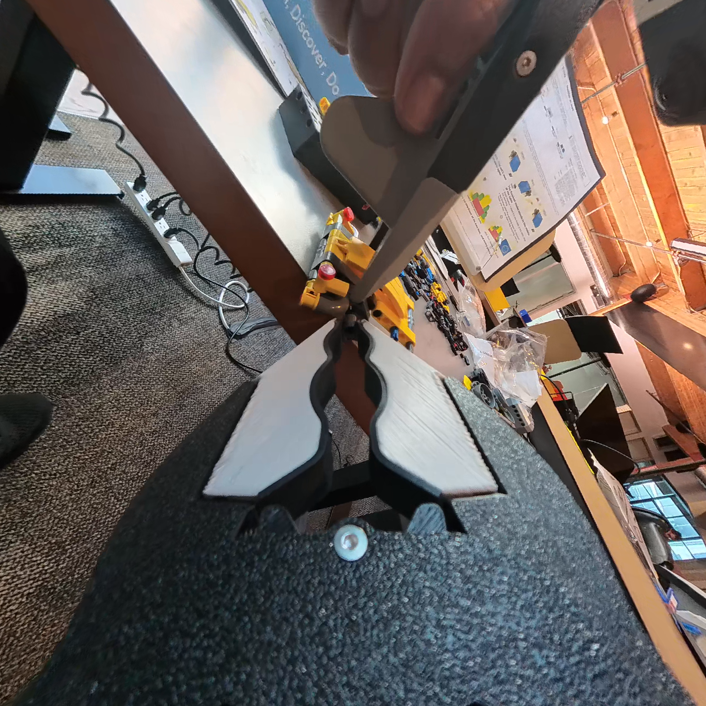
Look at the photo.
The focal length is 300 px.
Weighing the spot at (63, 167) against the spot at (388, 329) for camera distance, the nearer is the spot at (388, 329).
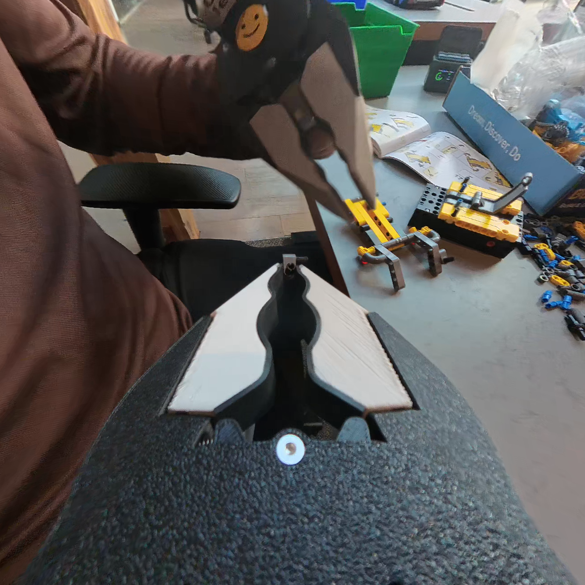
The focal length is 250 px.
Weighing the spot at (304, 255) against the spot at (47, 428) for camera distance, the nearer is the spot at (47, 428).
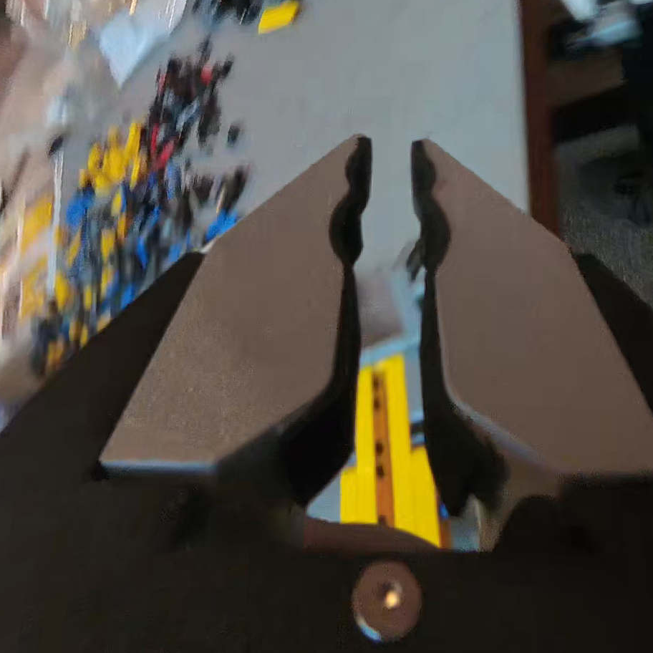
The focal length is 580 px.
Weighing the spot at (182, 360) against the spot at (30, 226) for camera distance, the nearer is the spot at (182, 360).
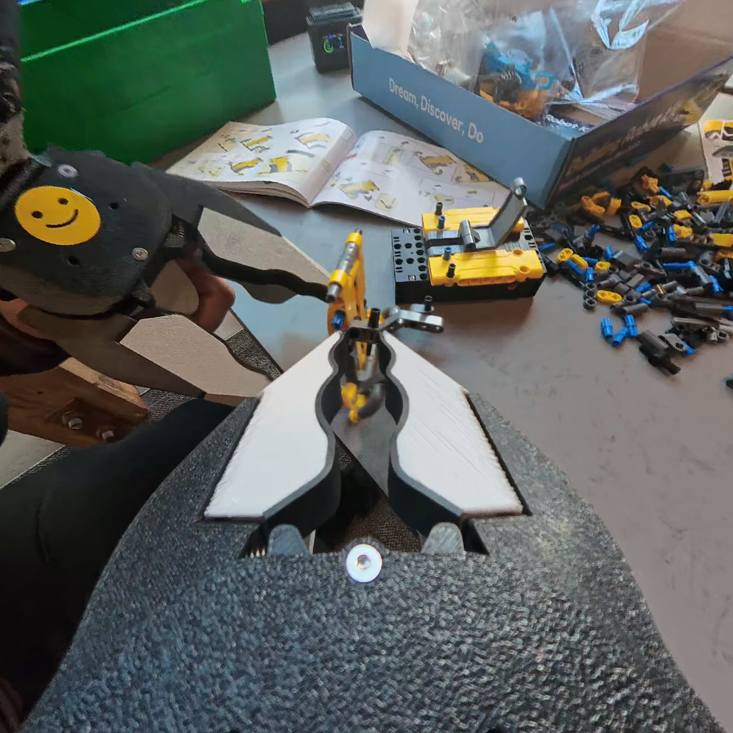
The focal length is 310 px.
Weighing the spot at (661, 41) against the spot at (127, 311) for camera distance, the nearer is the spot at (127, 311).
